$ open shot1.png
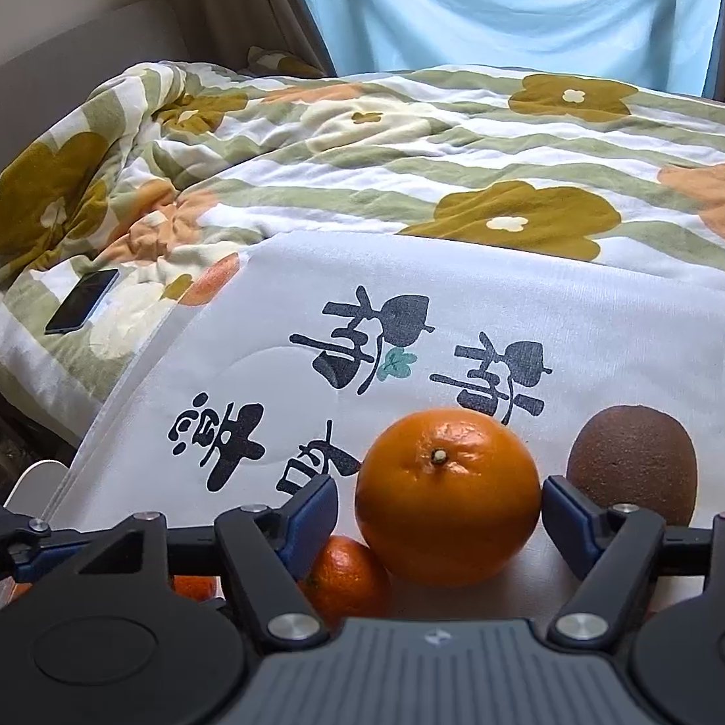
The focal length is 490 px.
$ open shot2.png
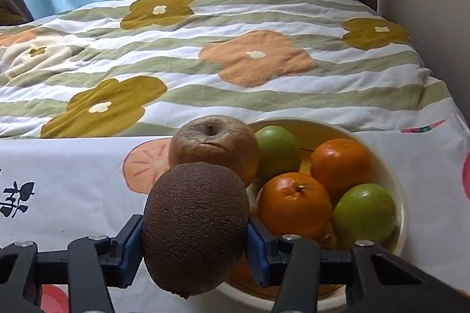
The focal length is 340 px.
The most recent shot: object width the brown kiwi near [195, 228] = 4 cm
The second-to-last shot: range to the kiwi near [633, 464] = 15 cm
